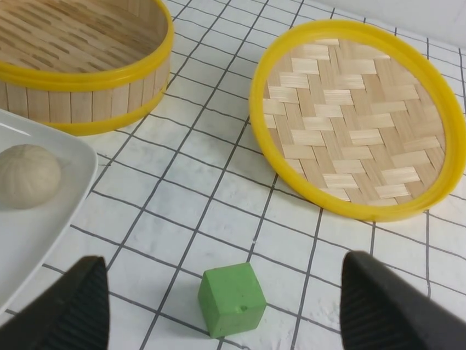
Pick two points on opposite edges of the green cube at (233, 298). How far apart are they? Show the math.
Actual size ≈ 4.6 cm
Endpoints: (200, 307), (262, 291)
Size in pixels = √((262 − 200)² + (307 − 291)²) = 64 px
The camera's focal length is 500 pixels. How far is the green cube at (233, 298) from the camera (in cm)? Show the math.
Distance from the camera = focal length × actual size ÷ size in pixels = 500 × 4.6 ÷ 64 = 35.9 cm
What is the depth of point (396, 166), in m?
0.498
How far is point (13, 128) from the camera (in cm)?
44.4
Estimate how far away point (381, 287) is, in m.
0.096
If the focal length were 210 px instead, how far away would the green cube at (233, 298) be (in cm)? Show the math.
Distance from the camera = focal length × actual size ÷ size in pixels = 210 × 4.6 ÷ 64 = 15.1 cm
